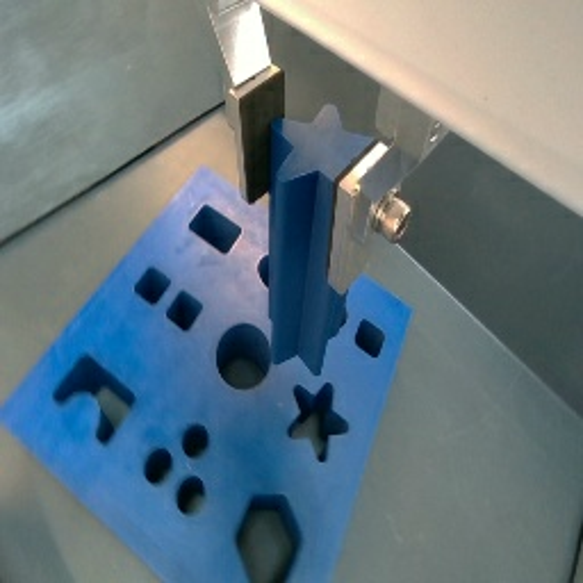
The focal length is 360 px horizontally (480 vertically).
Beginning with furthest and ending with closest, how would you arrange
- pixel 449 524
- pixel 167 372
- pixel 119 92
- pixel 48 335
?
pixel 119 92 > pixel 48 335 > pixel 449 524 > pixel 167 372

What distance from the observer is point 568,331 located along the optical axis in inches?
12.99

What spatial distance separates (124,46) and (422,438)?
0.441 m

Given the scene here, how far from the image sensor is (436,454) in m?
0.314

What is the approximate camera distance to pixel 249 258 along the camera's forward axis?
0.314m

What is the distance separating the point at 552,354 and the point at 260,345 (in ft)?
0.940

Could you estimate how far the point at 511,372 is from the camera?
0.359m

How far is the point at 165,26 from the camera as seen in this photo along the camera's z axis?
1.395 feet

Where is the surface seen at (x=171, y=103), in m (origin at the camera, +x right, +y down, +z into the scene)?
(-0.138, -0.172, 0.432)

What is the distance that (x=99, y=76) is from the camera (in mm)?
384

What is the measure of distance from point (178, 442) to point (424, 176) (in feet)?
0.997

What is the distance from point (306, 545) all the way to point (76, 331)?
201 millimetres

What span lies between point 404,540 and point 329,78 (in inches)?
13.96

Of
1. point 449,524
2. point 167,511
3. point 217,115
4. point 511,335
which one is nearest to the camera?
point 167,511

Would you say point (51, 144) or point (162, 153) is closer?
point (51, 144)

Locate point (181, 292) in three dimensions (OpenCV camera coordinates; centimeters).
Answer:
(-8.5, 0.1, 29.2)

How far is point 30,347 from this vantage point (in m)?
0.305

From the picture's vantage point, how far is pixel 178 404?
25.2cm

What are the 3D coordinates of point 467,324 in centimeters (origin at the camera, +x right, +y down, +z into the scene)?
(19.5, 2.7, 37.7)

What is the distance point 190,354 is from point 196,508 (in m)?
0.083

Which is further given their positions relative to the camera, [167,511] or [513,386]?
[513,386]

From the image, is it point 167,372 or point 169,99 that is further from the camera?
point 169,99

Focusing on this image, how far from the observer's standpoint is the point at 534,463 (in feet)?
1.057
